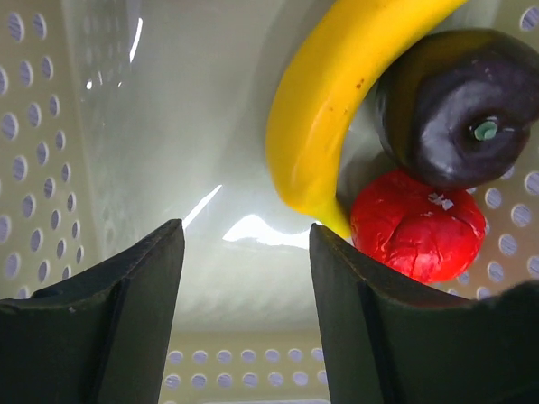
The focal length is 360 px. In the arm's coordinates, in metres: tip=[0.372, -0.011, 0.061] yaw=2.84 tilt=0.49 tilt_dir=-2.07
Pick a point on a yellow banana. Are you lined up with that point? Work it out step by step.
Yellow banana: at (387, 9)
Spot straight below the gripper: (237, 188)
Error right in the image ≈ 0.048 m
Error up in the image ≈ 0.084 m
Image right, in the arm's axes = (cos(yaw), sin(yaw)) = (cos(2.84), sin(2.84)) = (-0.955, 0.297)
Image up, in the arm's axes = (-sin(yaw), cos(yaw)) = (-0.297, -0.955)
Move = error right × image right + error up × image up = 0.048 × (-0.955, 0.297) + 0.084 × (-0.297, -0.955) = (-0.071, -0.066) m
Target = tip + move = (0.372, -0.011) + (-0.071, -0.066) = (0.301, -0.077) m
Length of the move = √((-0.071)² + (-0.066)²) = 0.097 m
Lined up (within 0.02 m)? 0.097 ≥ 0.02, so no
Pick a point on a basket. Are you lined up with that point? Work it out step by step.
Basket: at (116, 101)
Spot straight below the gripper: (237, 188)
Error right in the image ≈ -0.057 m
Error up in the image ≈ 0.046 m
Image right, in the arm's axes = (cos(yaw), sin(yaw)) = (cos(2.84), sin(2.84)) = (-0.955, 0.297)
Image up, in the arm's axes = (-sin(yaw), cos(yaw)) = (-0.297, -0.955)
Move = error right × image right + error up × image up = -0.057 × (-0.955, 0.297) + 0.046 × (-0.297, -0.955) = (0.041, -0.061) m
Target = tip + move = (0.372, -0.011) + (0.041, -0.061) = (0.413, -0.072) m
Length of the move = √(0.041² + (-0.061)²) = 0.073 m
Lined up (within 0.02 m)? 0.073 ≥ 0.02, so no
